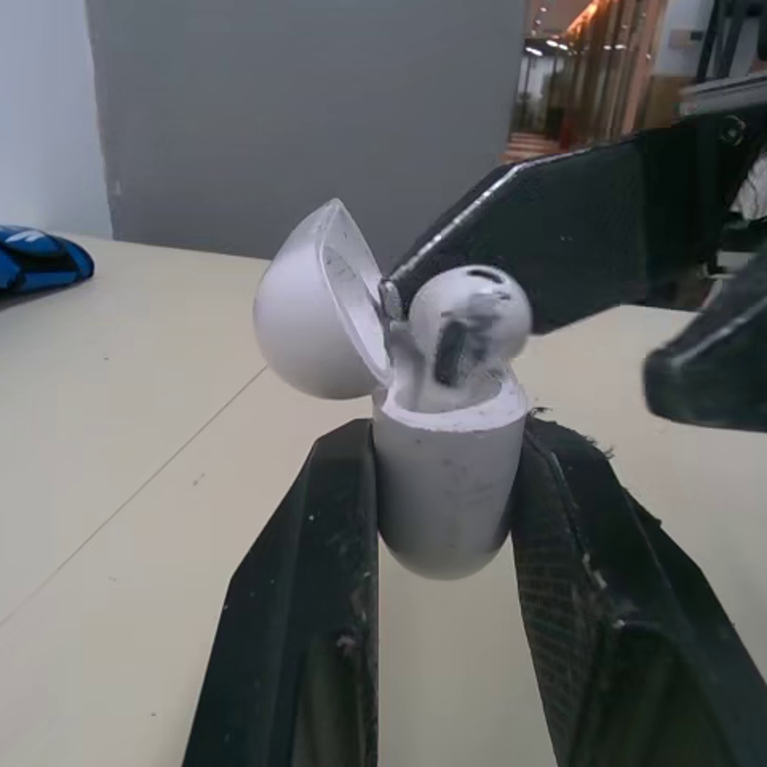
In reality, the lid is 0.015 m wide.
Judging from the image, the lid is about 0.024 m long.
